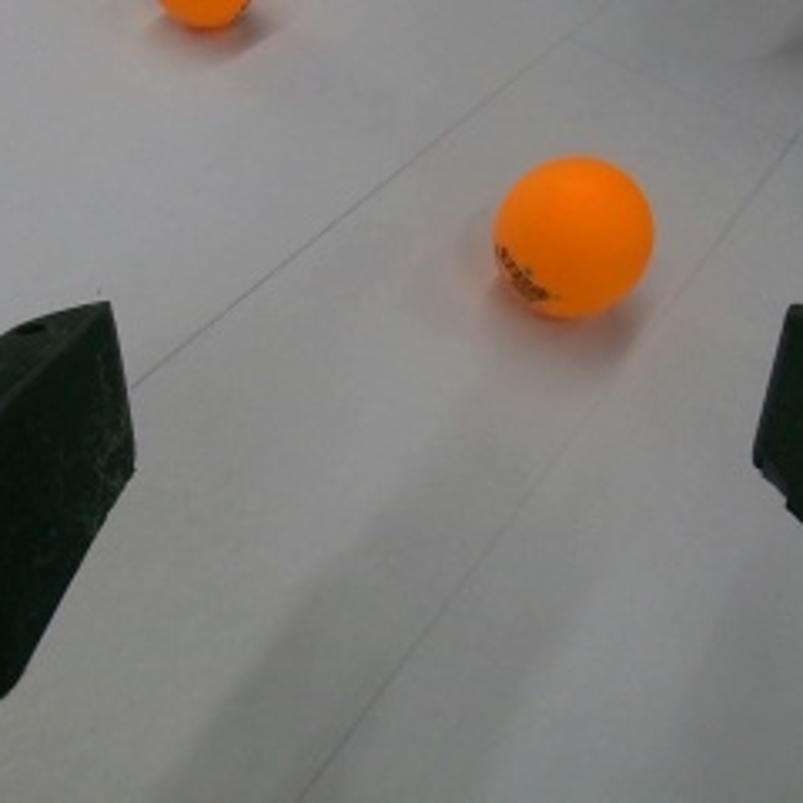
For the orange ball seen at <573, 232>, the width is 3.8 centimeters.
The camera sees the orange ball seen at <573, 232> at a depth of 16.9 centimeters.
